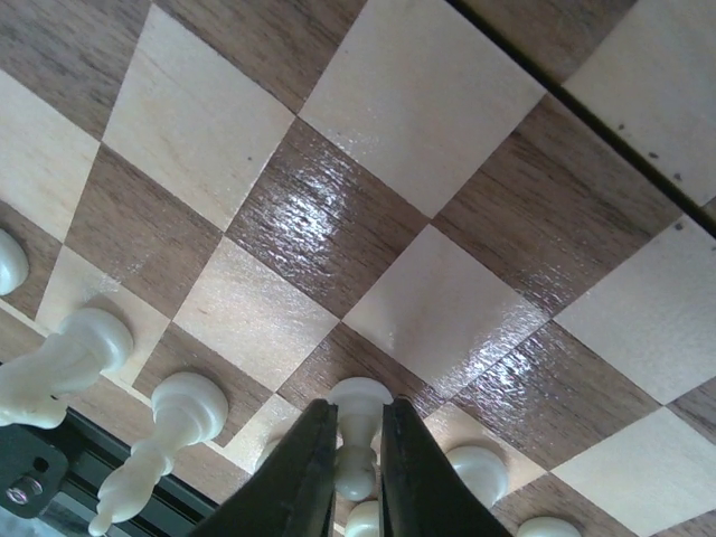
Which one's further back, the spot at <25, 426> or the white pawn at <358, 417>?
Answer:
the spot at <25, 426>
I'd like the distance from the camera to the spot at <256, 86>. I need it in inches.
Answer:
roughly 3.0 inches
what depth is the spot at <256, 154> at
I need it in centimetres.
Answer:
roughly 8.2 centimetres
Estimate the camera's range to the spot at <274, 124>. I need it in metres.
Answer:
roughly 0.079 metres
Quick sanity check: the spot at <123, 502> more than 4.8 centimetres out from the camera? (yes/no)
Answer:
yes
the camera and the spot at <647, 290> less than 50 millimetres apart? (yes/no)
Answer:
no
